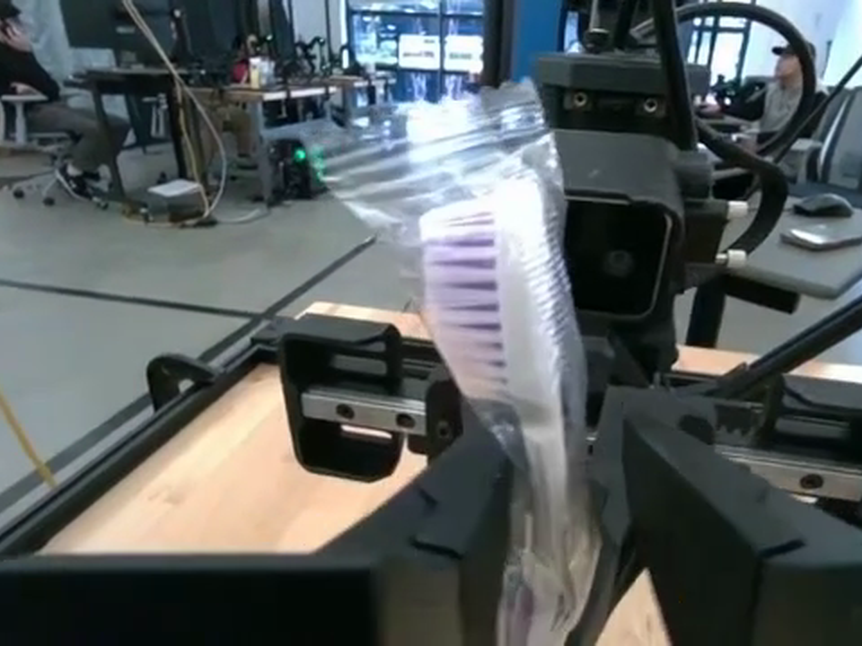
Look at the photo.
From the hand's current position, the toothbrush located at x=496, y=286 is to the left.
